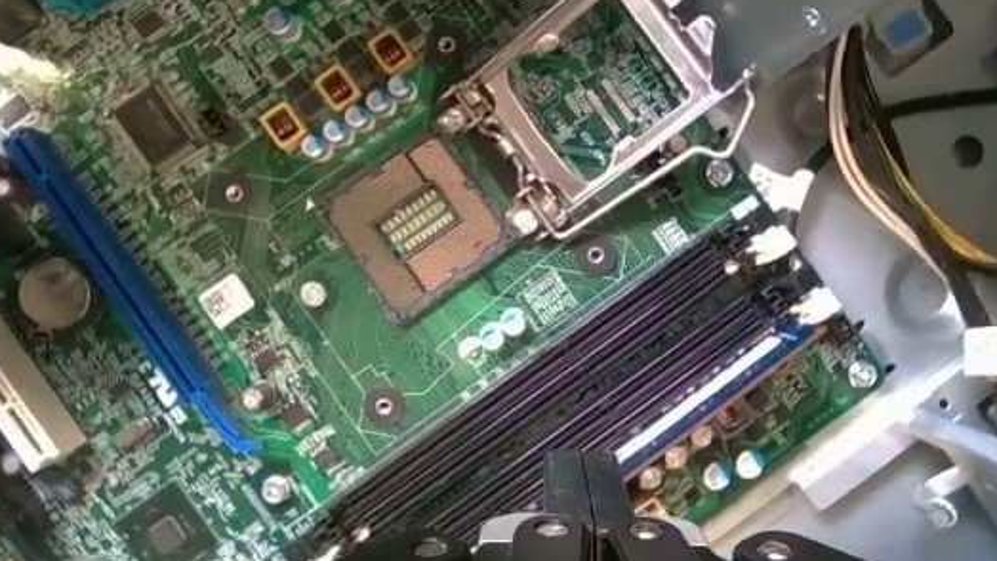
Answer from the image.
Q: From the camera's view, which side of the open processor socket faces away from the ram, right or left, so a sideways reach there won't hit the ram?
A: Left
Q: Is it false or true that the open processor socket lies on the side of the white latch opposite the right?
A: True
Q: To tow the motherboard at (x=168, y=352) closer to the centre of the photo, which side of it should the rope be tied to, right or left?
A: Right
Q: Would nudging the camera leftward bring the white latch closer to the middle of the view?
A: No
